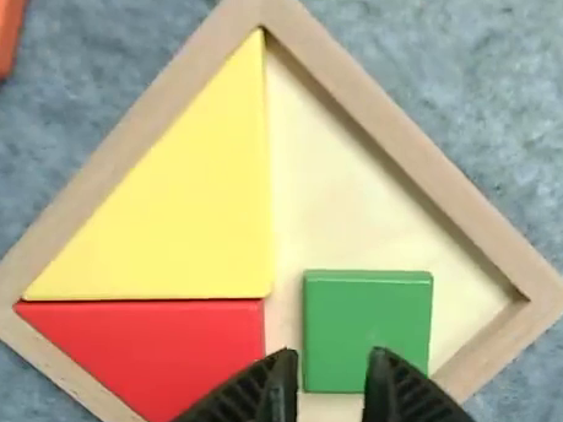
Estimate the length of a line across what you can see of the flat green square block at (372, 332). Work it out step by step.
Real span ≈ 3.5 cm
Edges: (304, 331), (430, 333)
Span in the image = sqrt((430 - 304)^2 + (333 - 331)^2) = 126 px
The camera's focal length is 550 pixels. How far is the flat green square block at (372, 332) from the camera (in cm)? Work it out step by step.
Distance from the camera = focal length * real span / span in the image = 550 * 3.5 / 126 = 15.3 cm
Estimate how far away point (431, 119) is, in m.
0.150
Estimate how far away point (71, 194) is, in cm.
14.5
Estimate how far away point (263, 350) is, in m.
0.158
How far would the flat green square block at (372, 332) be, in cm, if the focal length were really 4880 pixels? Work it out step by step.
Distance from the camera = focal length * real span / span in the image = 4880 * 3.5 / 126 = 135.6 cm
